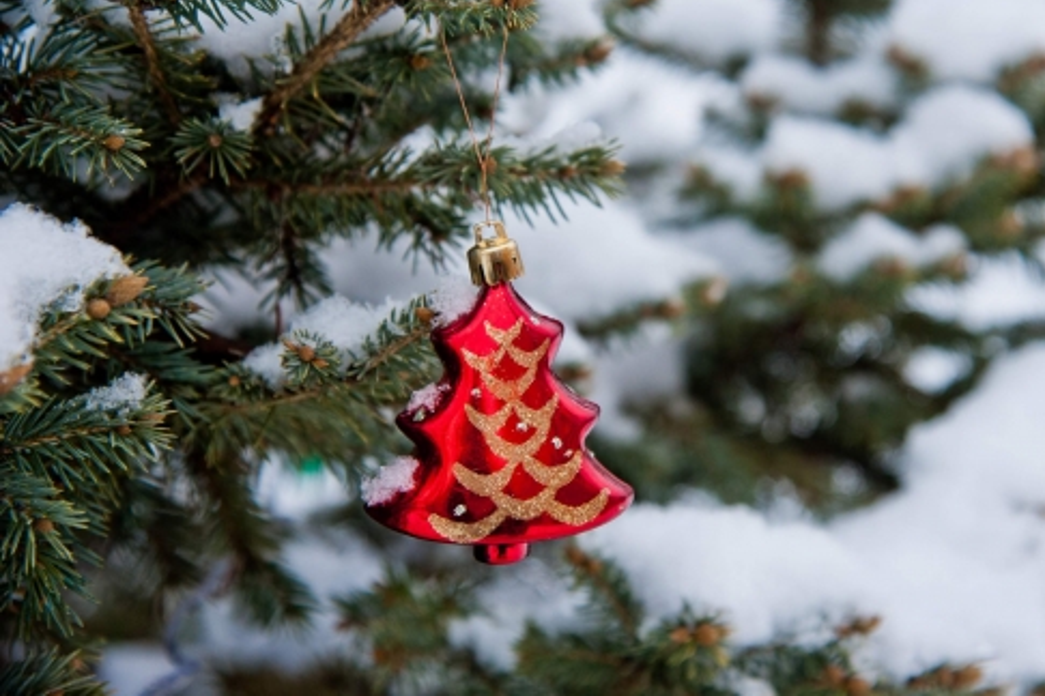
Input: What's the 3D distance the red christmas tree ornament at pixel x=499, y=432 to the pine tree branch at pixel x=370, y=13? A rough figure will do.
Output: 5 in
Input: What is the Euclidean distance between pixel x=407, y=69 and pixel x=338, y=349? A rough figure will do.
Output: 4 in
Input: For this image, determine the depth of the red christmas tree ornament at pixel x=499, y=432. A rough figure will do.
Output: 16 in
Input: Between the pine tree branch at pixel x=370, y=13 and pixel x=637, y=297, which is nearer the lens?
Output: the pine tree branch at pixel x=370, y=13
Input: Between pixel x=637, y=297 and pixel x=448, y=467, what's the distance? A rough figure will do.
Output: 8 in
